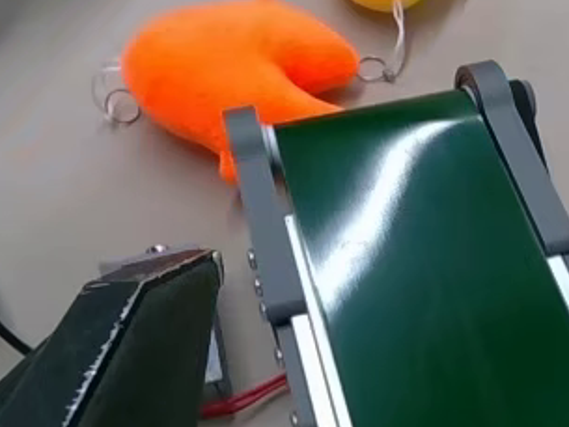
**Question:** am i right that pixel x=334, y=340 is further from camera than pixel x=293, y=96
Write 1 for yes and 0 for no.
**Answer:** 0

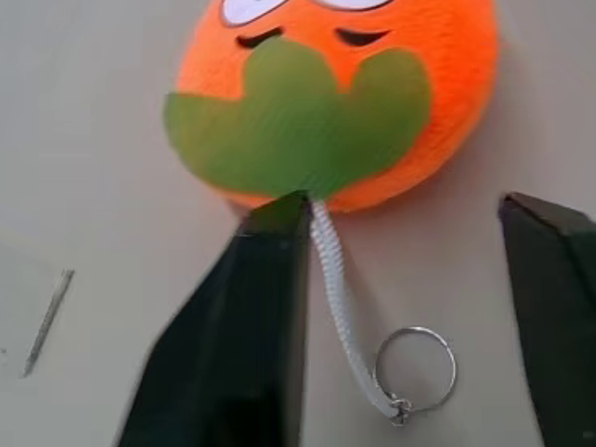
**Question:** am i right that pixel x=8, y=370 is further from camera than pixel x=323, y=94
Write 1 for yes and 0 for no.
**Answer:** 1

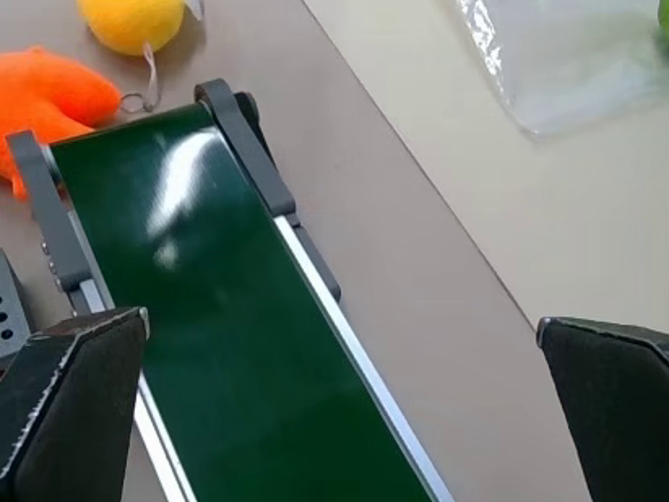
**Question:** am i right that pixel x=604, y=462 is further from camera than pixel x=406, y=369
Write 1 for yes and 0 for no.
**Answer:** 0

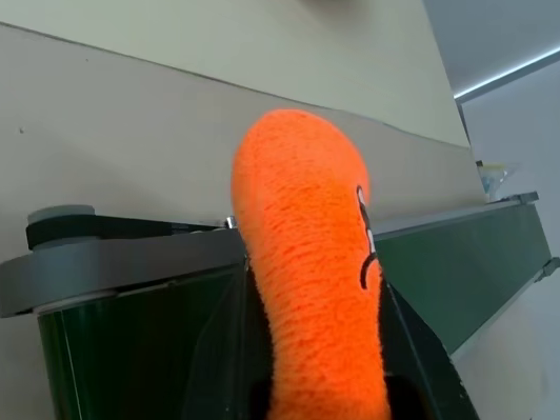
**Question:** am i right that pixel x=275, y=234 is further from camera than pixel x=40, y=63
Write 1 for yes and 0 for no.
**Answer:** 0

